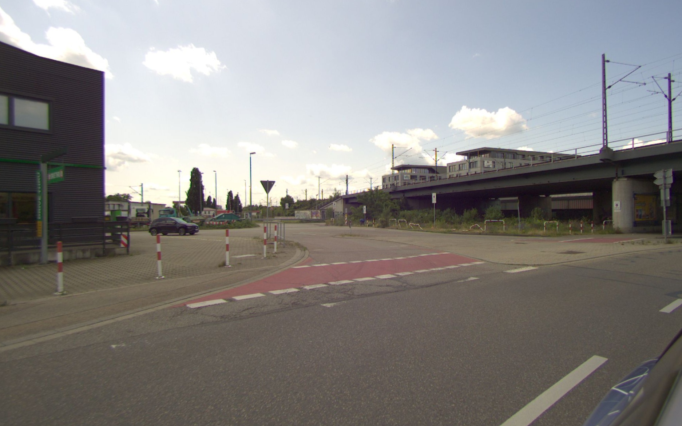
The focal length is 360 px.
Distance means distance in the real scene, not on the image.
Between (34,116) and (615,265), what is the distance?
20.5 meters

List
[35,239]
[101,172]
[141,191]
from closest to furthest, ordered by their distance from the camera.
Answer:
1. [35,239]
2. [101,172]
3. [141,191]

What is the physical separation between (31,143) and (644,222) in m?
43.0

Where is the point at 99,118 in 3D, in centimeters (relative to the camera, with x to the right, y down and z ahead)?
(-1021, -383, 1503)

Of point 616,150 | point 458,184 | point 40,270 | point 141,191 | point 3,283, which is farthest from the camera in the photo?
point 141,191

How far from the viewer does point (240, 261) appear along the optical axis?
11132mm

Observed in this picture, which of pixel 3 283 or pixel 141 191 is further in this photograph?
pixel 141 191

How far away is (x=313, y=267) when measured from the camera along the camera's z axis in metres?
9.66

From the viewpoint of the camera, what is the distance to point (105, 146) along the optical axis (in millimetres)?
15252

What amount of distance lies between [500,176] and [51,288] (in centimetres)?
4884

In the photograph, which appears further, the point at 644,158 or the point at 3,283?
the point at 644,158

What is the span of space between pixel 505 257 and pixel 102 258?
13774 millimetres

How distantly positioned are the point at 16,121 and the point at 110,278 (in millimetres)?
9137

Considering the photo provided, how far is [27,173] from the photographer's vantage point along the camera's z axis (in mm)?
13276

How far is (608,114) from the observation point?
104 ft

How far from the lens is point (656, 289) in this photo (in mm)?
7265

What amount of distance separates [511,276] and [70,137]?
1651 cm

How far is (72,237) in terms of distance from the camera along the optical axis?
47.1 ft

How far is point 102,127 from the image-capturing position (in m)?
15.1

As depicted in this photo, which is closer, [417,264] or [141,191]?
[417,264]

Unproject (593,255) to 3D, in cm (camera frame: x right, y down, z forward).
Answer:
(875, 143, 1275)

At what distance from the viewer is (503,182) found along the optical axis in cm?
4737

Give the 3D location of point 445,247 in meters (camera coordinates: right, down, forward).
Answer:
(4.85, 1.56, 16.87)
